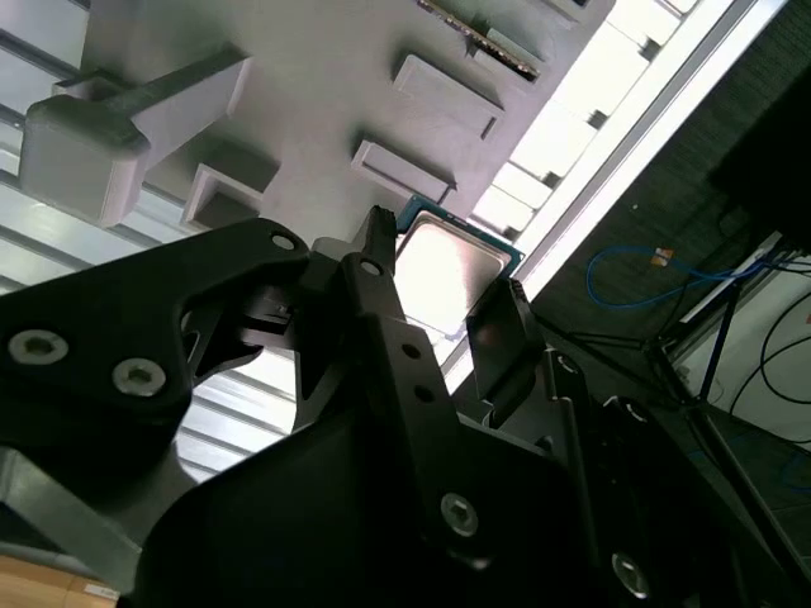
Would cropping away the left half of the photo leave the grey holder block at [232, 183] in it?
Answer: no
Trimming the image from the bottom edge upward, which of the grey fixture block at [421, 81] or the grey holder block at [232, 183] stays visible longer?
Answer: the grey fixture block
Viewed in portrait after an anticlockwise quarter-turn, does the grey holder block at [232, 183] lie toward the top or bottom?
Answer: bottom
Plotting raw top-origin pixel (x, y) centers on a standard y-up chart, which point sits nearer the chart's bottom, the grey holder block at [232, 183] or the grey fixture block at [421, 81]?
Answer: the grey fixture block
